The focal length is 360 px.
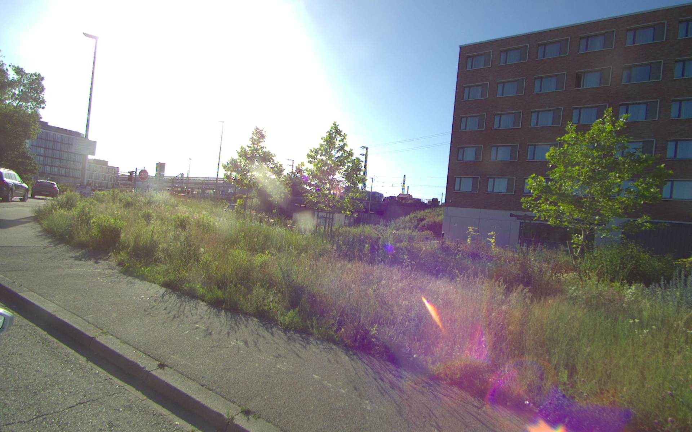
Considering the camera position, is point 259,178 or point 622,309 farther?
point 259,178

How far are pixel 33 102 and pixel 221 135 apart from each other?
4818cm

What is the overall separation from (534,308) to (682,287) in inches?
202

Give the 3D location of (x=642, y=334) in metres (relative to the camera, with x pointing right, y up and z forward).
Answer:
(3.97, -1.42, 4.79)

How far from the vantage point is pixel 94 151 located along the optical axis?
18438 mm

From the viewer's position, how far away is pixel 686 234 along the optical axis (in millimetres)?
21284

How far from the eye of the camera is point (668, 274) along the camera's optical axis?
9.04 meters

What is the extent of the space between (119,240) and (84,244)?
0.71m

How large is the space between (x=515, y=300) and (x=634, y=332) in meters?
1.52

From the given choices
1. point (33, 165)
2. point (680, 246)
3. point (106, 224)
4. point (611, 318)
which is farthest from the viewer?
point (33, 165)

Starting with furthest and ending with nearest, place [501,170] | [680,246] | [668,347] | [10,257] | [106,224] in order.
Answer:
1. [501,170]
2. [680,246]
3. [106,224]
4. [10,257]
5. [668,347]

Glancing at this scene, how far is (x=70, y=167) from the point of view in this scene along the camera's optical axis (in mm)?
61823

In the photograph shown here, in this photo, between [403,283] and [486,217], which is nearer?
[403,283]

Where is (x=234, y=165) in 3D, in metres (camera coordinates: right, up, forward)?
(-7.51, 3.84, 23.57)

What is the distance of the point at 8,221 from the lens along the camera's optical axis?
11.2 metres

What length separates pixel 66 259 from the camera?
6984 millimetres

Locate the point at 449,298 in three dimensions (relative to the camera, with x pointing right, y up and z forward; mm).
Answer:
(1720, -1184, 6013)

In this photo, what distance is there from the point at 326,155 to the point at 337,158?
2.77ft

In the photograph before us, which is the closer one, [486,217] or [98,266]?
[98,266]

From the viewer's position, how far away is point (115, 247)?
8.29 metres

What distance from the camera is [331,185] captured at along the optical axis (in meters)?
15.9

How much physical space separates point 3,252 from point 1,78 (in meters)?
75.2

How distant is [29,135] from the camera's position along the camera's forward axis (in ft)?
194
